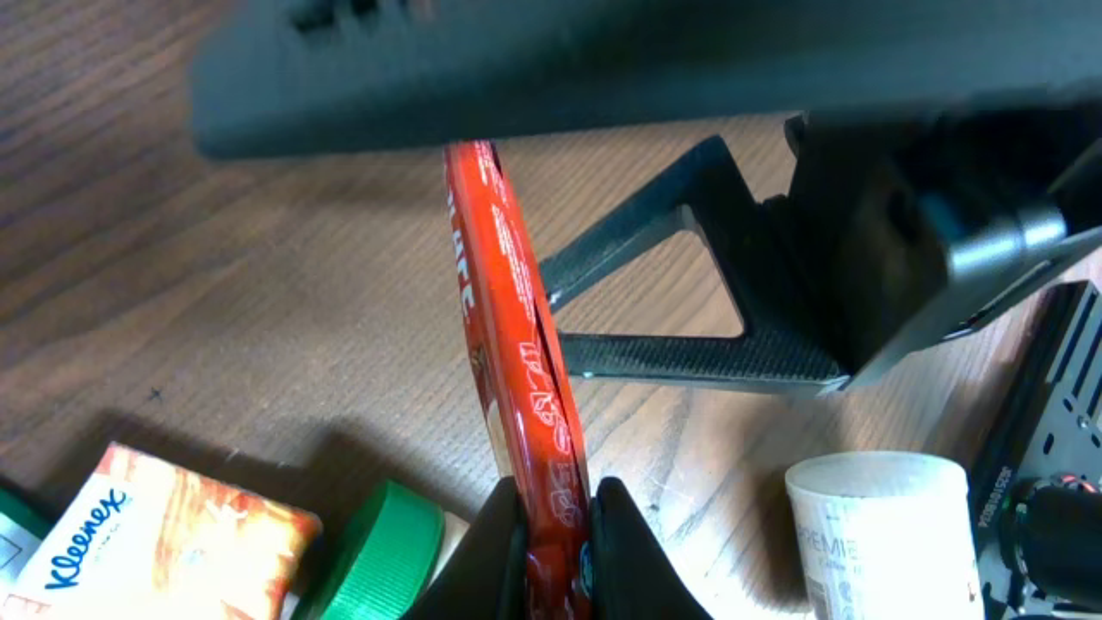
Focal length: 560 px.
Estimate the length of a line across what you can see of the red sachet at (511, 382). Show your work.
True span: about 1.6 cm
Edges: (476, 391), (564, 371)
Span in the image = sqrt((564 - 476)^2 + (391 - 371)^2) = 90 px
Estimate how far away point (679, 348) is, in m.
0.124
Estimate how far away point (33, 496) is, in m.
0.191
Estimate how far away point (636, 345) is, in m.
0.126
